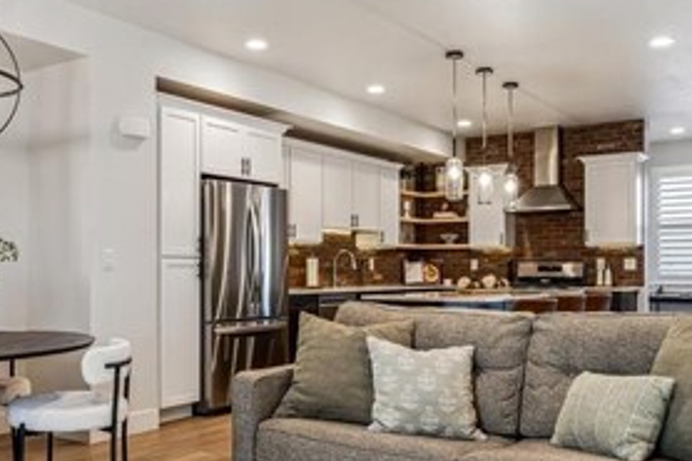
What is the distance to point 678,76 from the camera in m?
6.39

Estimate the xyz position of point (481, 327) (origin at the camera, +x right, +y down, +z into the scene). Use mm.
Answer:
(557, 404, 3086)

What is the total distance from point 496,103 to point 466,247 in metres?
2.05

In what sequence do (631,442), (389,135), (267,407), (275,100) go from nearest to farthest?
(631,442), (267,407), (275,100), (389,135)

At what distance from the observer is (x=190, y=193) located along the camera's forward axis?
18.0 feet

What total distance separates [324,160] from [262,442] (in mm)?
4765

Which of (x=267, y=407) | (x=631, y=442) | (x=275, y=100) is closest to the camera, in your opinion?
(x=631, y=442)

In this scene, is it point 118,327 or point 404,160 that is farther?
point 404,160

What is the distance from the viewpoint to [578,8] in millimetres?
4863

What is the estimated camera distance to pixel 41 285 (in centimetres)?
502

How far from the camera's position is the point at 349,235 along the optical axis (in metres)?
7.93

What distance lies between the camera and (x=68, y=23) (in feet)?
15.3

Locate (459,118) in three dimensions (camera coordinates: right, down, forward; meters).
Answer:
(1.19, -1.15, 8.09)

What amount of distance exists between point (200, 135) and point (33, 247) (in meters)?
1.42

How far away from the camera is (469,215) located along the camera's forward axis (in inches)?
354

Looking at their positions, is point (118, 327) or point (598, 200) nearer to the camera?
point (118, 327)

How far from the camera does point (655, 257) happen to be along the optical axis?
353 inches

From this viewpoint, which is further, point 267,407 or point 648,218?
point 648,218

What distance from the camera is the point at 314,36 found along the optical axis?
533cm

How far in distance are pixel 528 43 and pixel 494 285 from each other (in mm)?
3391

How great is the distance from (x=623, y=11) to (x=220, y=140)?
2932mm

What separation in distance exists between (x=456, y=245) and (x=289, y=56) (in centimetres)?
390

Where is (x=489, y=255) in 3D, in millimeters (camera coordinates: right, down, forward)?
(1723, 320, 9127)
